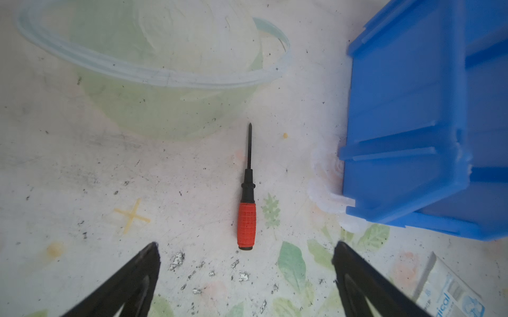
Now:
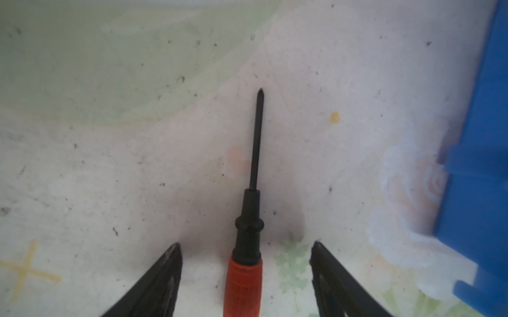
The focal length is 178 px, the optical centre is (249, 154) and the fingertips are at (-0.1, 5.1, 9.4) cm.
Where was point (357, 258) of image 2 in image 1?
[304, 207]
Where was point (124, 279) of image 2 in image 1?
[183, 220]
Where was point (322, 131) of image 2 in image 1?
[280, 142]
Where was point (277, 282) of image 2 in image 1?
[264, 222]
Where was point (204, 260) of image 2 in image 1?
[225, 209]
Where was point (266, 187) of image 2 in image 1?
[255, 169]
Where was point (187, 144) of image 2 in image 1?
[216, 148]
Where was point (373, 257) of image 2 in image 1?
[313, 207]
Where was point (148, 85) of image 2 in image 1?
[199, 122]
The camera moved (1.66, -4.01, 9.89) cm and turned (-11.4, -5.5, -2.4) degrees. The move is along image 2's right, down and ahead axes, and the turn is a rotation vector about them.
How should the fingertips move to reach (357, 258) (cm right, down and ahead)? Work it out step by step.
Match in image 1: (304, 207)
Lens distortion: small
Without the rotation = (304, 207) rotated by (11.4, 5.5, 2.4) degrees = (319, 174)
Disparity in y = 174 - 258 = -84 px
Pixels from centre = 174 - 154 = 20 px
Depth = (focal length * move down - pixels from centre * move ahead) / disparity = (178 * (-4.01) - 20 * 9.89) / (-84) = (-713.78 - 197.8) / (-84) = -911.58 / (-84) = 10.9 cm
Right of the camera: about 6.6 cm
Down from the camera: about 6.0 cm
Offset = (right, down, depth) - fingertips = (6.6, 6.0, 10.9) - (-0.1, 5.1, 9.4) = (6.7, 0.9, 1.5) cm
Would closing now pinch that exact spot? no
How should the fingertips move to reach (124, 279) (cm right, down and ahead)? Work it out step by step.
Match in image 1: (183, 220)
Lens distortion: small
Without the rotation = (183, 220) rotated by (11.4, 5.5, 2.4) degrees = (203, 178)
Disparity in y = 178 - 279 = -101 px
Pixels from centre = 178 - 154 = 24 px
Depth = (focal length * move down - pixels from centre * move ahead) / disparity = (178 * (-4.01) - 24 * 9.89) / (-101) = (-713.78 - 237.36) / (-101) = -951.14 / (-101) = 9.4 cm
Right of the camera: about -6.6 cm
Down from the camera: about 6.2 cm
Offset = (right, down, depth) - fingertips = (-6.6, 6.2, 9.4) - (-0.1, 5.1, 9.4) = (-6.5, 1.1, 0.0) cm
Would closing now pinch that exact spot? no
